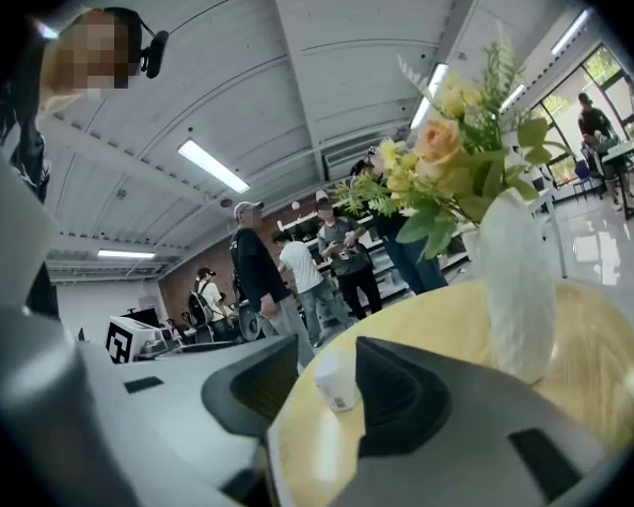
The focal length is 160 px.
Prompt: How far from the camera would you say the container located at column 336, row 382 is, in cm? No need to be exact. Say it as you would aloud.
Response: eighteen centimetres

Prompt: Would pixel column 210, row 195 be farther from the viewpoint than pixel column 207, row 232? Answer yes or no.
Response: no

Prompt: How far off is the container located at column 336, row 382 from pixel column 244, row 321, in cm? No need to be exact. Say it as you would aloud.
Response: two hundred six centimetres

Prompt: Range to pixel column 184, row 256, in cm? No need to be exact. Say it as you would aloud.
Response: three hundred seventy-six centimetres

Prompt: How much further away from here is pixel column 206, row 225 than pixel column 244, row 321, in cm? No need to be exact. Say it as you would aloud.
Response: one hundred fifty-two centimetres

